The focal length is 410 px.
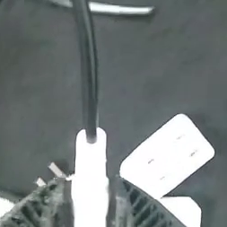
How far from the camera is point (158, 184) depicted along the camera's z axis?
0.249m

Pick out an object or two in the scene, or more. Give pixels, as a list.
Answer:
- thin black cord [85, 61]

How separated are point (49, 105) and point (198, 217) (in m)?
0.114

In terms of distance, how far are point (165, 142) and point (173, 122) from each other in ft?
0.044

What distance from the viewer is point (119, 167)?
0.822 ft

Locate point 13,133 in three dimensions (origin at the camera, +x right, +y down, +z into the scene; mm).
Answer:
(-62, 12, 252)

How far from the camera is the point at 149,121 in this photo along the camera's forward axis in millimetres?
248

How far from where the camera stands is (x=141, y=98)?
24.7 centimetres

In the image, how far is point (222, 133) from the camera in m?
0.246

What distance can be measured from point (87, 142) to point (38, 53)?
132 mm

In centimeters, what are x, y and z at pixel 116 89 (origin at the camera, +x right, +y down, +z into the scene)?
(0.2, -1.5, 24.7)

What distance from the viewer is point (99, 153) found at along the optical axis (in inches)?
5.06

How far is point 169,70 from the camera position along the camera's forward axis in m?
0.245

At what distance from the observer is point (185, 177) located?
249 mm

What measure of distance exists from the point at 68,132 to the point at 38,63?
4.5cm

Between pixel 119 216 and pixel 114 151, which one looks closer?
pixel 119 216

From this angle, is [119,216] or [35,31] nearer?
[119,216]
